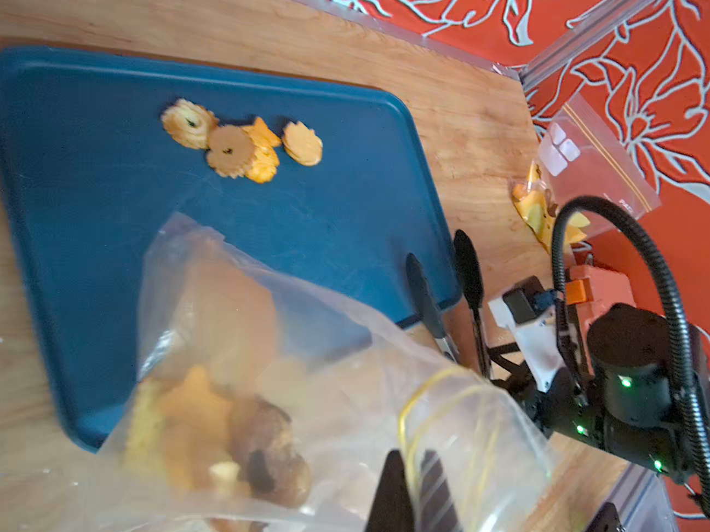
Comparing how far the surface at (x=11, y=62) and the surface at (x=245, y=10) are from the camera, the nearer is the surface at (x=11, y=62).
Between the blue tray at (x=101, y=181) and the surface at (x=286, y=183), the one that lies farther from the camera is the surface at (x=286, y=183).
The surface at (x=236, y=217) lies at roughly thirteen inches from the camera.
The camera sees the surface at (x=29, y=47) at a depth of twelve inches.
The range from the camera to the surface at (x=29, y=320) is ten inches.
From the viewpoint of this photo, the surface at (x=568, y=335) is twelve inches away.
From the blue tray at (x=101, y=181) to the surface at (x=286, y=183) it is five inches.
